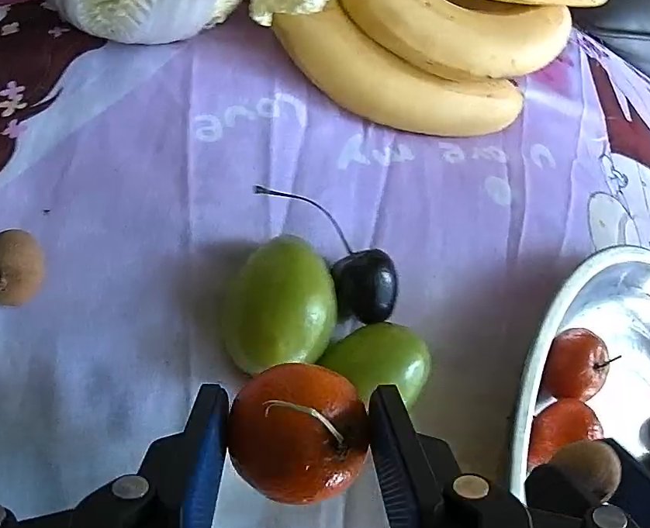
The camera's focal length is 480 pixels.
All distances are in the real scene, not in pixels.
* **the spot at x=537, y=291–the spot at x=160, y=462 distance:** 202 millimetres.
* **the spot at x=399, y=87 camera depth:** 219 millimetres.
* **Distance (the spot at x=347, y=440, the spot at x=571, y=267):** 188 millimetres.
* **range to the spot at x=347, y=440:** 110 millimetres.
* **nearest to cam (the spot at x=537, y=291|the spot at x=97, y=376):** The spot at x=97, y=376.
* **the spot at x=160, y=462 camera distance:** 86 millimetres.
* **camera depth of the spot at x=529, y=276:** 228 millimetres.
* **true distance the spot at x=529, y=276 to the spot at x=399, y=87:** 114 millimetres.
